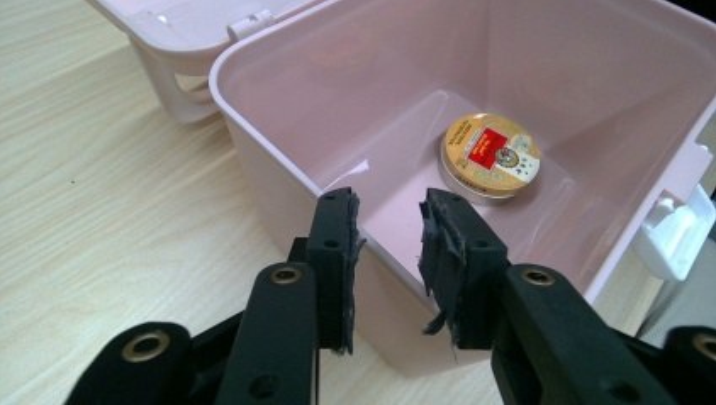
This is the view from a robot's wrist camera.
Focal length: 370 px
between point (146, 116) and point (134, 300) which is further from camera Answer: point (146, 116)
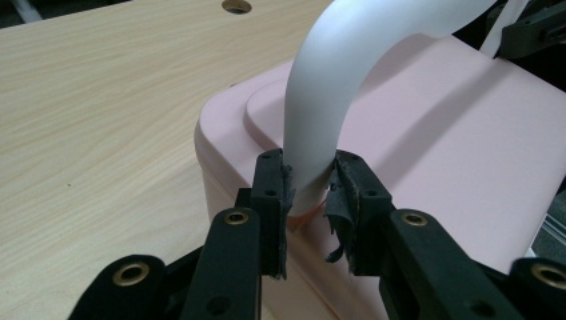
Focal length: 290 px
between point (114, 134) and point (124, 38) which is further from camera Answer: point (124, 38)
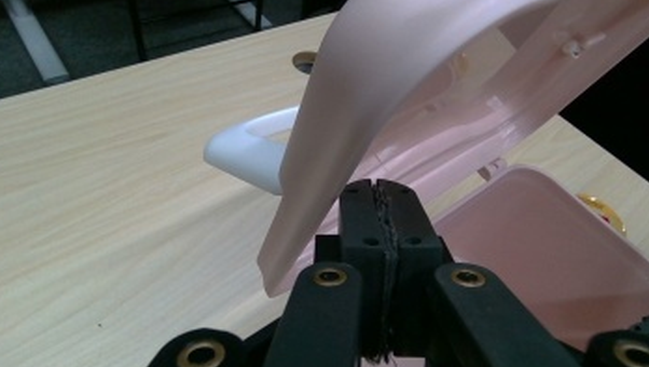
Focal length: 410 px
between point (235, 250) and point (263, 66) which is further from camera Answer: point (263, 66)
